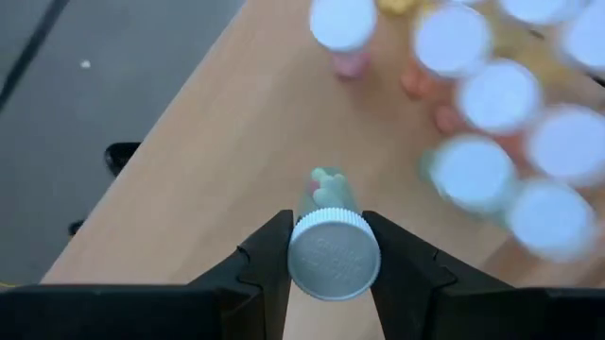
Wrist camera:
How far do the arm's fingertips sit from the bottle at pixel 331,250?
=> About 2.7 centimeters from the bottle at pixel 331,250.
